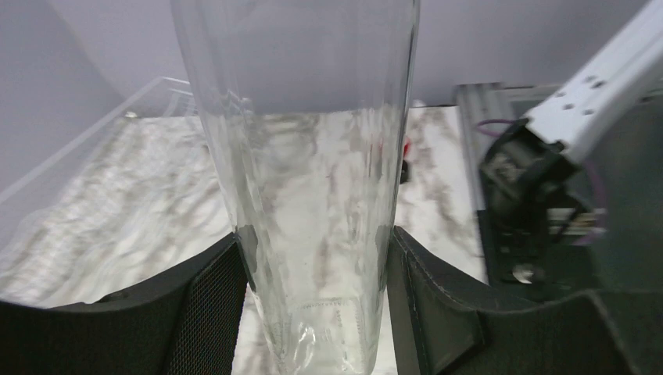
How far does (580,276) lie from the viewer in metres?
0.403

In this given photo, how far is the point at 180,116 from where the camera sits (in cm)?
74.2

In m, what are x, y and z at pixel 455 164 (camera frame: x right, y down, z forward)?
(0.196, -0.044, 0.548)

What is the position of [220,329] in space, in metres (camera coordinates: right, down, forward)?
(-0.033, 0.040, 0.098)

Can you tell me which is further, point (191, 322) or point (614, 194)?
point (614, 194)

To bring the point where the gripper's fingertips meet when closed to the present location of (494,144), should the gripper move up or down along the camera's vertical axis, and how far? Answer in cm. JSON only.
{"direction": "up", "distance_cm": 7.4}

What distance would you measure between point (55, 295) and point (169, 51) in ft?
1.565

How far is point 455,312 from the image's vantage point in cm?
6.3

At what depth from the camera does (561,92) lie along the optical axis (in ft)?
1.139

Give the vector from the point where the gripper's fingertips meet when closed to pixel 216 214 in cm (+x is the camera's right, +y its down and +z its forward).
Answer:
(-18.4, 1.8, 39.8)

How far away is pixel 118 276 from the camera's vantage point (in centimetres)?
49.5

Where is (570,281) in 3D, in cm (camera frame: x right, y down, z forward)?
(28.2, 10.8, 40.1)

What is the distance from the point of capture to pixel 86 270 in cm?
51.0

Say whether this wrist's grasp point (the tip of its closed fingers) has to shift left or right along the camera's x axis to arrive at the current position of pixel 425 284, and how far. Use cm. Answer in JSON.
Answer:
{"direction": "right", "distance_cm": 3.0}

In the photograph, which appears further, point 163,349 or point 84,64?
point 84,64

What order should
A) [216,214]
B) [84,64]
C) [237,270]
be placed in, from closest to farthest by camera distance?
[237,270]
[216,214]
[84,64]

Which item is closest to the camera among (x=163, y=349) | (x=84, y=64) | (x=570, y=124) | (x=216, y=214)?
(x=163, y=349)

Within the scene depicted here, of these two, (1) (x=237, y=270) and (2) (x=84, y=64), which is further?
(2) (x=84, y=64)

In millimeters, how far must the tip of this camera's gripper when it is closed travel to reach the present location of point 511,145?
310

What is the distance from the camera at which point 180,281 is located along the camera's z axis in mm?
85

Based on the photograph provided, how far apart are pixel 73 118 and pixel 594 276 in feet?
2.982

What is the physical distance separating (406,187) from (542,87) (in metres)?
0.359

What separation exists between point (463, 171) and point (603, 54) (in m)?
0.240

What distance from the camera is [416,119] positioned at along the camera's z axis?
63.1 cm

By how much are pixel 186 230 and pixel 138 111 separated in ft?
1.387

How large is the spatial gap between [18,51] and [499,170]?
777 millimetres

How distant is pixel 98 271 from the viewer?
0.506 meters
